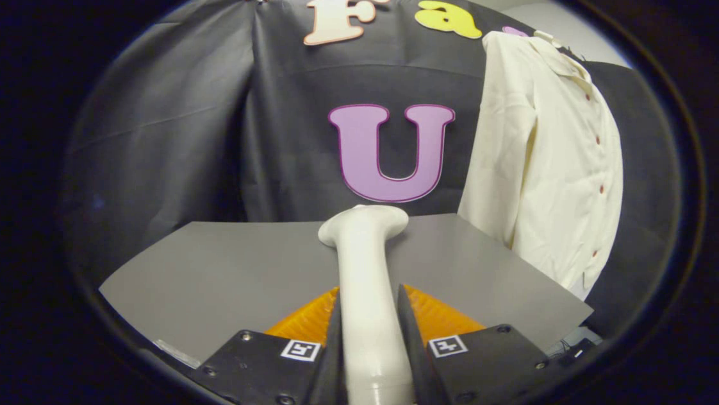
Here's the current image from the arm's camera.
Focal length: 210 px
Q1. Estimate the distance from the camera to the spot at [545, 280]. Reply in plain English.
A1. The camera is 13.5 centimetres from the spot at [545, 280].

Q2. Please compute the straight-line distance between the spot at [512, 198] and the spot at [404, 176]. Reply in plain English.
A2. Best guess: 34.9 centimetres.

Q3. dist the spot at [386, 146] to the spot at [528, 292]? Reply in plain English.
A3. ~47.6 centimetres

Q4. What is the true 3D distance from the spot at [518, 262] to the spot at [212, 302]? Reply in plain English.
A4. ~32.2 centimetres

Q5. Now determine: the spot at [518, 262] or the spot at [386, 146], which is farther from the camera? Reply in plain English.
A5. The more distant is the spot at [386, 146].

Q6. Please tell me the depth of the spot at [212, 302] as seen from the camera. Reply in plain English.
A6. 13.8 centimetres from the camera.

Q7. How far off is the spot at [512, 198] from whoever took this picture? Reply in plain English.
A7. The camera is 20.3 centimetres from the spot at [512, 198].

Q8. Depth of the spot at [528, 292] from the viewer? Reply in plain English.
A8. Close to 12.6 centimetres.

